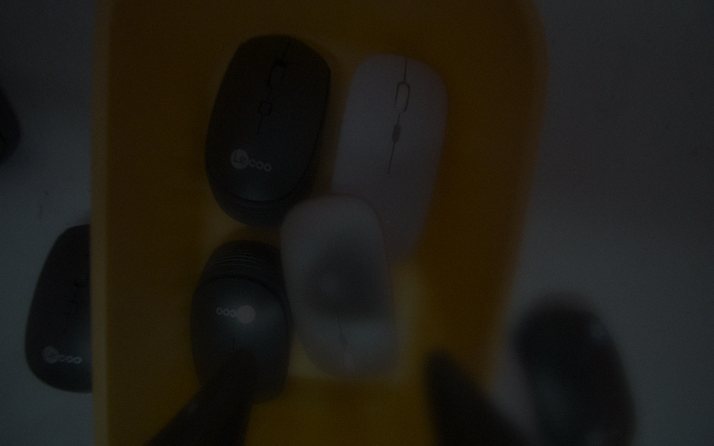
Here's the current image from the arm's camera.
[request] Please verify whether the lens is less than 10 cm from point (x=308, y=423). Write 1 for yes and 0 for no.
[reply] 0
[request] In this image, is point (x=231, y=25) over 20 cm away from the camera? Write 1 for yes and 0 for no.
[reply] 0
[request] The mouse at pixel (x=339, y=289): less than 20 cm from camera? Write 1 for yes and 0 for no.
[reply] 1
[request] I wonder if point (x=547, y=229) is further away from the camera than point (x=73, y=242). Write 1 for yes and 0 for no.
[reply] 1
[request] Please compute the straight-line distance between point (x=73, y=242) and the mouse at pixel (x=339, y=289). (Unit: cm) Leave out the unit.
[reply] 15.2
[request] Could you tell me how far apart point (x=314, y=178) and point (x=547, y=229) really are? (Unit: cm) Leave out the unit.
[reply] 16.0
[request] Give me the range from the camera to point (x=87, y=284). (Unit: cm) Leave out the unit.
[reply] 13.8
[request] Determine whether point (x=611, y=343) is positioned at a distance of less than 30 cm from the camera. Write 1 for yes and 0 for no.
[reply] 1
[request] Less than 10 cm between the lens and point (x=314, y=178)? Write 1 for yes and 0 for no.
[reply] 0
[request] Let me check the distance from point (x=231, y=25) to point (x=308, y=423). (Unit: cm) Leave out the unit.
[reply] 22.3
